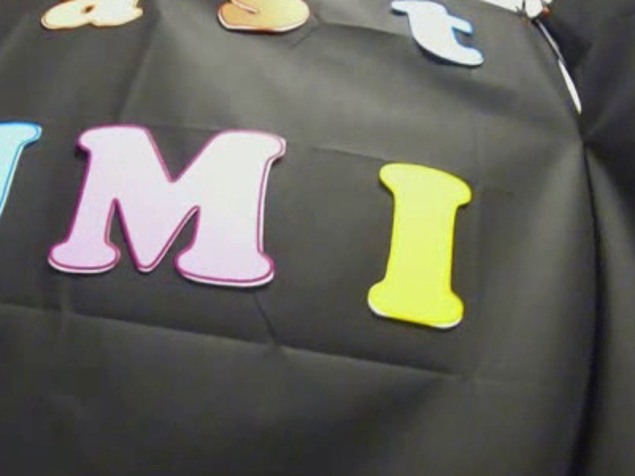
Pixel (x=150, y=21) sits 1035mm from the camera.
The vector from pixel (x=238, y=119) to pixel (x=596, y=64) has a length of 848mm.
The distance between the lens and pixel (x=440, y=365) is 796mm.
